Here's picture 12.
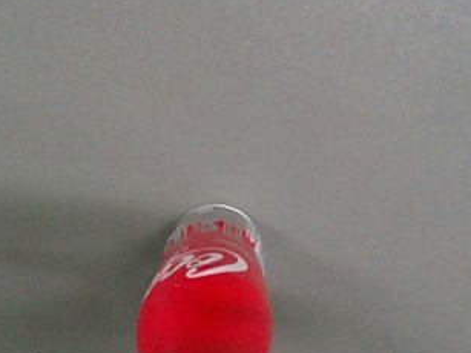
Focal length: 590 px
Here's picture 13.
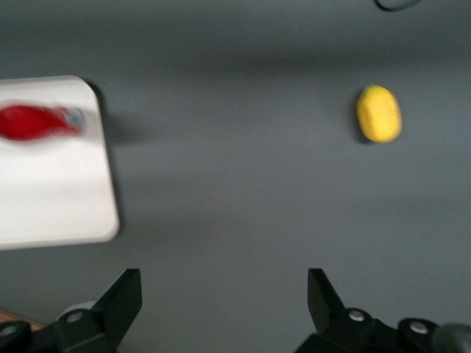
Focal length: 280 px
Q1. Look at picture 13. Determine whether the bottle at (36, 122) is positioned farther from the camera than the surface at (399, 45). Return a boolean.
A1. false

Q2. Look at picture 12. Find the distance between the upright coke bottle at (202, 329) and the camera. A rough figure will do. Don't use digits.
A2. eighteen centimetres

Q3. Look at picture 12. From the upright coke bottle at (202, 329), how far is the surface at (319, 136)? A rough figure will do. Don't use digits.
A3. sixteen centimetres

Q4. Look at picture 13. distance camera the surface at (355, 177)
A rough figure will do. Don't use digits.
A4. forty-eight centimetres

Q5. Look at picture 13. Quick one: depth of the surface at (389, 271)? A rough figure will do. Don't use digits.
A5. fifty-two centimetres

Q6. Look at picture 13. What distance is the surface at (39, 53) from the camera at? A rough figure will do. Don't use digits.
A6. forty-two centimetres

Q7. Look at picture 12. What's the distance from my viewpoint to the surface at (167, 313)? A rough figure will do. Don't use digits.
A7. nineteen centimetres

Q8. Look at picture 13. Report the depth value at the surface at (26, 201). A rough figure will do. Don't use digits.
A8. forty-seven centimetres

